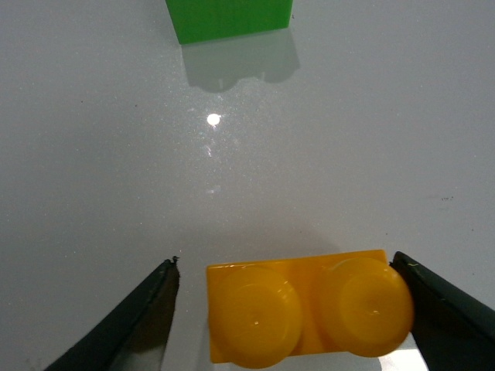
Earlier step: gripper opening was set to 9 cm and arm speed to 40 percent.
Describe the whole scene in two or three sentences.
A close-up view looks onto a smooth, shiny grey surface. An orange toy block with two round studs sits at the bottom between two dark gripper fingers. Part of a bright green block shows at the top edge, with its reflection on the surface.
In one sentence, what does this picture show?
It shows an orange studded block between dark gripper fingers on a shiny grey surface, with part of a green block at the top.
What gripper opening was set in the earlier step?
9 cm
Is the yellow block located at <305, 305> less than 0.04 metres from where the fingers end? Format: JSON
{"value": true}
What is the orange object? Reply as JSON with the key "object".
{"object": "toy block"}
